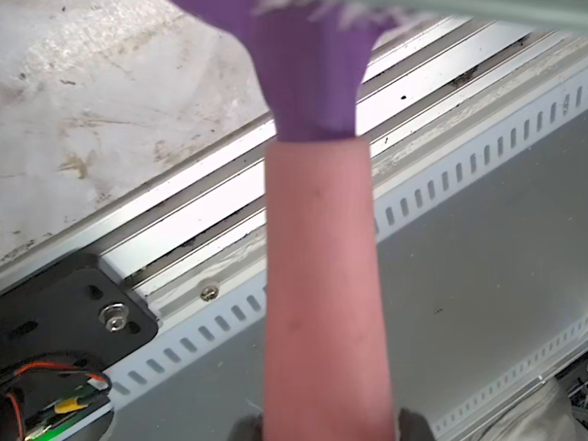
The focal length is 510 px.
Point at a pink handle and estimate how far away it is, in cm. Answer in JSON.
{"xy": [329, 436], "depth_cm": 7.4}
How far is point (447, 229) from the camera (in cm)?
36.9
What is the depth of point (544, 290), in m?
0.506
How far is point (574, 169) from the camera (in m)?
0.405
